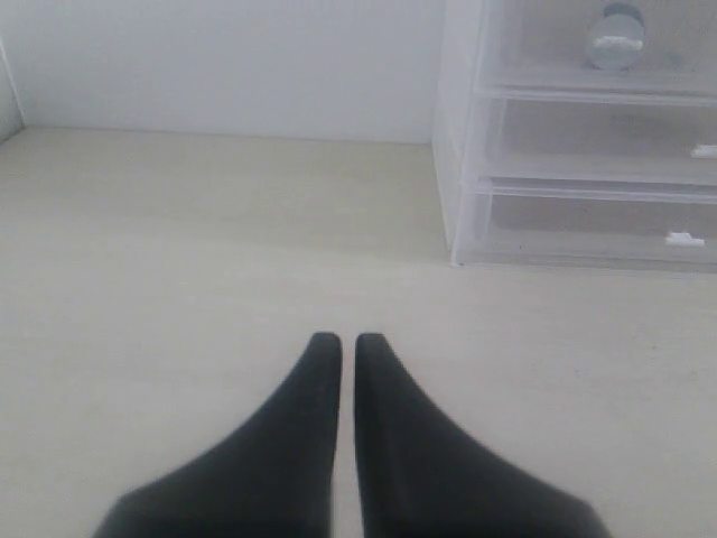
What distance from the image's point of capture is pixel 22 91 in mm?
678

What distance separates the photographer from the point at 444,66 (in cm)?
58.0

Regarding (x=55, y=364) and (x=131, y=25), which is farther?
(x=131, y=25)

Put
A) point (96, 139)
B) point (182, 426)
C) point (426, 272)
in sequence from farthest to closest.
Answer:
point (96, 139) > point (426, 272) > point (182, 426)

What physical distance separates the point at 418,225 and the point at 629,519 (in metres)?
0.295

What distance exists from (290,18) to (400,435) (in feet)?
1.974

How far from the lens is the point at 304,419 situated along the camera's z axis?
7.7 centimetres

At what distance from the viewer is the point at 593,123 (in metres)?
0.396

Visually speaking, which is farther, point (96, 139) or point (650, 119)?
point (96, 139)

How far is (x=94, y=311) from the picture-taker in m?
0.408

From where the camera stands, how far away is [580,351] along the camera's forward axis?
1.261 ft

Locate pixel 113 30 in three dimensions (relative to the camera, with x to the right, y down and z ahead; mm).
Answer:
(-273, -240, 628)

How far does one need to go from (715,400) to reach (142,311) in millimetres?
391

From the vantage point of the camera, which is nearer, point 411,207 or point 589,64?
point 589,64

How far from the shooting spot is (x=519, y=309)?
42.0 centimetres

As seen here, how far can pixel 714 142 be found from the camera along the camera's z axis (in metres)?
0.398

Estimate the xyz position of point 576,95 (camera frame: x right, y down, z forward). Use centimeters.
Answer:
(15.2, -10.3, 38.5)

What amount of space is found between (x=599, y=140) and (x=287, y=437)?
0.392 m

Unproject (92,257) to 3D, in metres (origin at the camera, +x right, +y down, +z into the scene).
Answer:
(-0.221, 0.011, 0.465)

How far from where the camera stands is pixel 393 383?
0.297 feet

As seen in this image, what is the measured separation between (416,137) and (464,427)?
42.0cm

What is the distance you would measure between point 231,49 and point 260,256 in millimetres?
286

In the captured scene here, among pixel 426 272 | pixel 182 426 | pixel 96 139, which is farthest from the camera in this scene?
pixel 96 139
